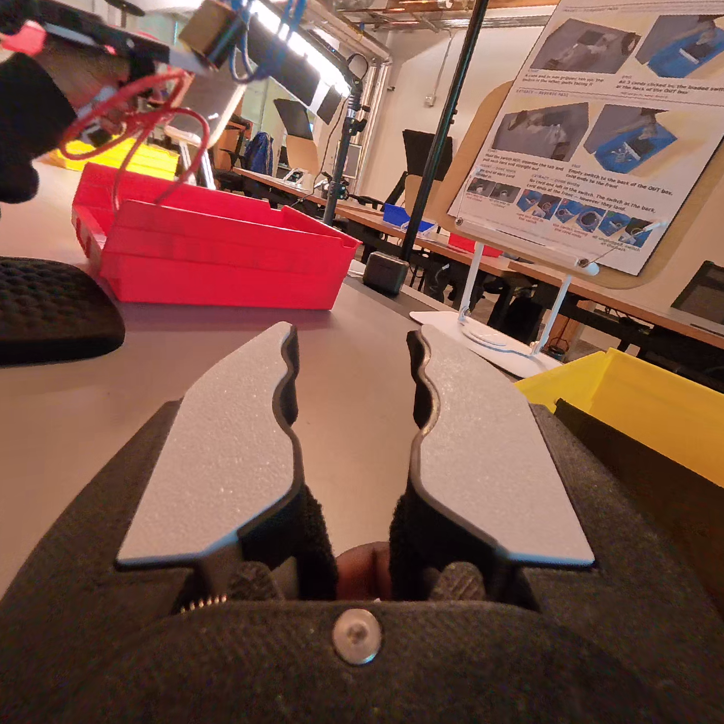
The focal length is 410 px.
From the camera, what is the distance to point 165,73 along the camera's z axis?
0.393 meters

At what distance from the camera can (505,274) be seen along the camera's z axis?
73.94 inches

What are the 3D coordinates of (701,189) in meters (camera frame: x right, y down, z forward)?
(0.382, -0.194, 0.461)

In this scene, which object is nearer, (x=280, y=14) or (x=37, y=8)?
(x=37, y=8)

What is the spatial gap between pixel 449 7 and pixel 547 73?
4482 mm

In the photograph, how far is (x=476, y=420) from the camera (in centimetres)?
8.9

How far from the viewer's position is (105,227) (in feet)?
1.621

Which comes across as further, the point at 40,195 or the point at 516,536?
the point at 40,195

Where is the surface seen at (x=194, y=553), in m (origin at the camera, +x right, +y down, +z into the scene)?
(-0.026, 0.029, 0.063)

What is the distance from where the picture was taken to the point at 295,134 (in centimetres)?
287.1

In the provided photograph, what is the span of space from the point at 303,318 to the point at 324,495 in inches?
12.00

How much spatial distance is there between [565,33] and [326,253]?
0.469 meters

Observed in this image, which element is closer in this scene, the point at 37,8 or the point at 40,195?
the point at 37,8

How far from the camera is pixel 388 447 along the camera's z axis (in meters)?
0.315

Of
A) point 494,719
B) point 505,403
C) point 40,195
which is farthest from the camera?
point 40,195

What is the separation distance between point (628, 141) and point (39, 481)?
66.6 cm

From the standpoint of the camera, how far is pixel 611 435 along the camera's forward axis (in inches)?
10.15

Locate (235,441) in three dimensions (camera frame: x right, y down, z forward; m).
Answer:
(-0.025, 0.016, 0.082)

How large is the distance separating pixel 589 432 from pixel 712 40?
53.2 cm

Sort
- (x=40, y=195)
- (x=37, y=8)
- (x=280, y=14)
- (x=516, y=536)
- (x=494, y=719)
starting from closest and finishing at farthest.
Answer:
(x=494, y=719) → (x=516, y=536) → (x=37, y=8) → (x=40, y=195) → (x=280, y=14)

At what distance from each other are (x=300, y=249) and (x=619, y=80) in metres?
0.463

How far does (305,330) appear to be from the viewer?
0.481 m

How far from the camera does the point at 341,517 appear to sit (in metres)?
0.237
